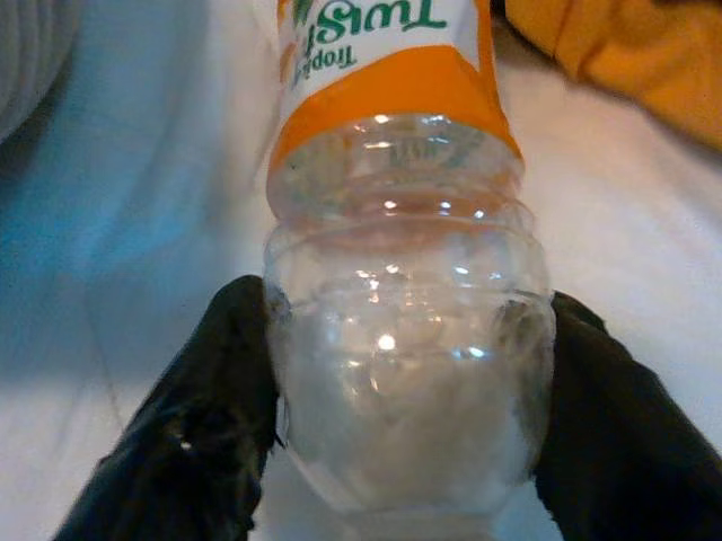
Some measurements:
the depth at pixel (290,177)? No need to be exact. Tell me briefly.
That's 87 millimetres.

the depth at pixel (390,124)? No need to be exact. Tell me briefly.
That's 78 millimetres.

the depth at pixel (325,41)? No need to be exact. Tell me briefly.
That's 91 millimetres.

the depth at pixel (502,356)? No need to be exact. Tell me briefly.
That's 71 millimetres.

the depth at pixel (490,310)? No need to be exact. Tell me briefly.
That's 72 millimetres.

